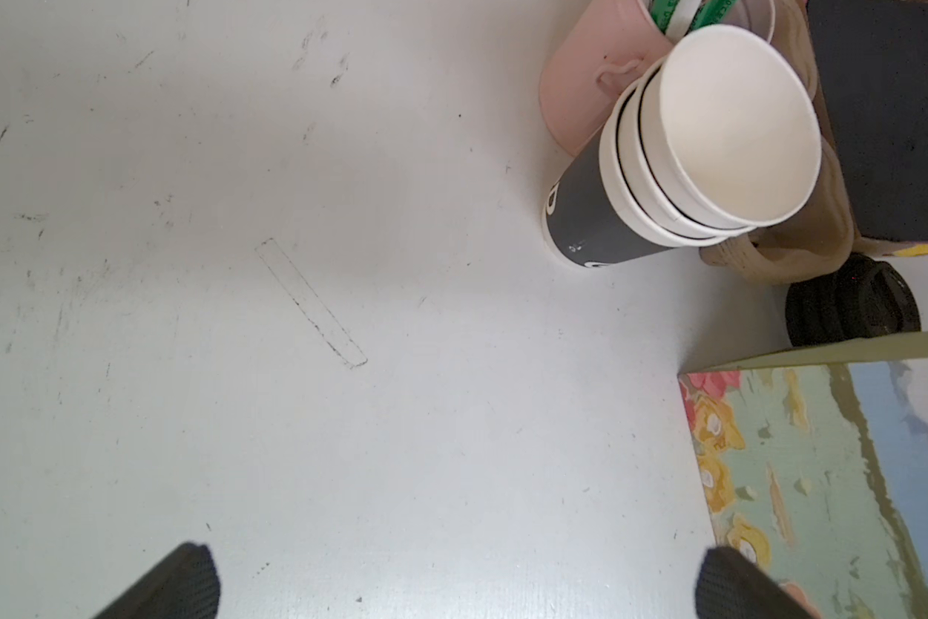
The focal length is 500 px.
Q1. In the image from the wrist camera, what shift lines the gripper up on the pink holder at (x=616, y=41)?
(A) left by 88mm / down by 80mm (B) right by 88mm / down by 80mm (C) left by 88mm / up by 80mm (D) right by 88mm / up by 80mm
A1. (D)

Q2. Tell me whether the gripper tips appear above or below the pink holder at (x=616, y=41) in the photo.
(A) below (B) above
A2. (A)

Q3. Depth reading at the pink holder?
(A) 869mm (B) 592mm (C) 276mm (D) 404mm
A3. (C)

